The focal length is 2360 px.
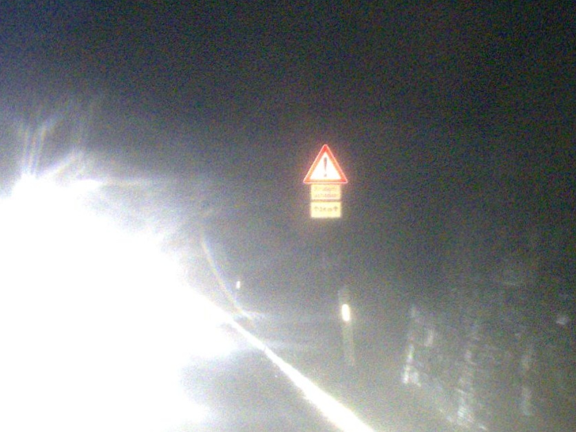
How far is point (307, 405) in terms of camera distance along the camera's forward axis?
23.1m

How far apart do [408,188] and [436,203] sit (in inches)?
23.9

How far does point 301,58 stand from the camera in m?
44.6

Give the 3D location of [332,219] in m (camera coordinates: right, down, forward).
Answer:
(0.84, 0.05, 44.74)

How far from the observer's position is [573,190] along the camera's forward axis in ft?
50.5

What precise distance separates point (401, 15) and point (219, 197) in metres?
4.84

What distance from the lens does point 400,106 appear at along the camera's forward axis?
44.7 metres

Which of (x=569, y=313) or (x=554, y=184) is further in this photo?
(x=554, y=184)

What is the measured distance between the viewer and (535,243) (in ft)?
55.8

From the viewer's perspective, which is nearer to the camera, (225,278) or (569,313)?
(569,313)

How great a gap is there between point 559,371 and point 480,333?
411cm

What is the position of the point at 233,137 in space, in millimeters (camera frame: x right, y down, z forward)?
(-1021, -1475, 44568)

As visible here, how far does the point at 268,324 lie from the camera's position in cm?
4438

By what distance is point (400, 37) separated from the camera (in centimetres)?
4460

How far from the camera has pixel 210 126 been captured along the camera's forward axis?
4472 centimetres

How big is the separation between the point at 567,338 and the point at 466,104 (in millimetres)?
30007

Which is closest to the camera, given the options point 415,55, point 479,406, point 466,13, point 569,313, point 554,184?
point 569,313

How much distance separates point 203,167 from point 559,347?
29495mm

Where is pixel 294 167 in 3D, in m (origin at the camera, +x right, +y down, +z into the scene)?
(0.12, -0.92, 44.76)

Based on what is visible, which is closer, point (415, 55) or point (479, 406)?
point (479, 406)

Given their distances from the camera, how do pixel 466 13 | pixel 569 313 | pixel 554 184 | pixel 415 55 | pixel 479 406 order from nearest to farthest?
pixel 569 313
pixel 554 184
pixel 479 406
pixel 466 13
pixel 415 55

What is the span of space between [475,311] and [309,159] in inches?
971

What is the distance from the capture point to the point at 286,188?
4474 cm
